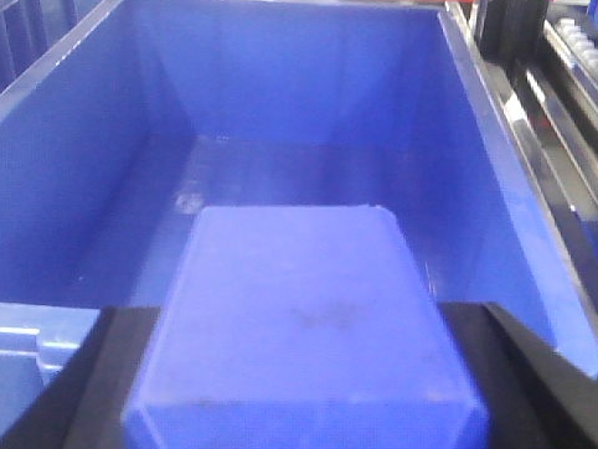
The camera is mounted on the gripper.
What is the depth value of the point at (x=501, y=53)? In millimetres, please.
952 millimetres.
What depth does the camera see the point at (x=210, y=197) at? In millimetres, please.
626 millimetres.
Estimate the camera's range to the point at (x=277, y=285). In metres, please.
0.086 metres.
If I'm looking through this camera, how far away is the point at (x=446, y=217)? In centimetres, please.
50.4 centimetres.
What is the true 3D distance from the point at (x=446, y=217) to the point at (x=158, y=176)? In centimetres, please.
31.1 centimetres.
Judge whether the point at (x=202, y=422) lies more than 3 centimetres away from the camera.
Yes.
